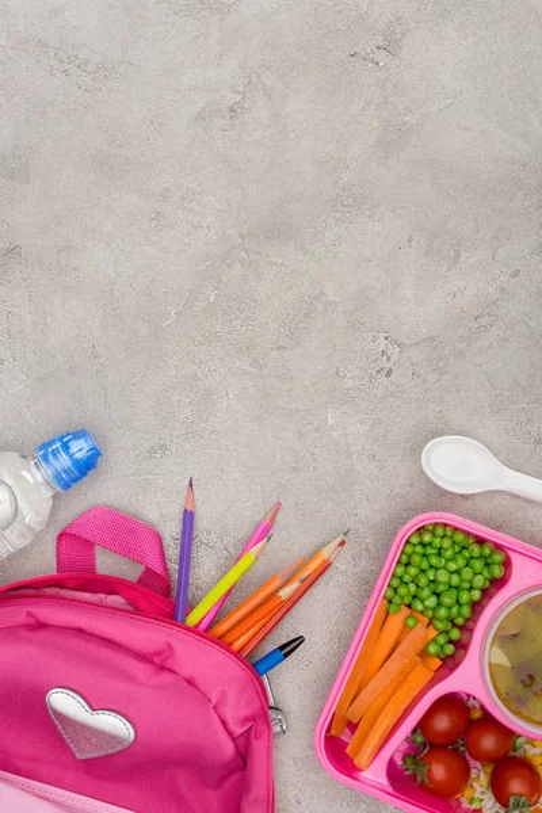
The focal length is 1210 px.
Operator: Before I do anything, I need to know how wide the green vegetable pile is. Reply in plain English.
Robot: 0.051 meters or so.
Operator: Grasp planning: width of the yellow pencil at column 226, row 583? Reply in plain English.
Robot: Somewhere near 0.007 meters.
Operator: Give me the width of the colored pencil at column 184, row 554, please. Reply in plain English.
Robot: About 0.007 meters, judging by the image.
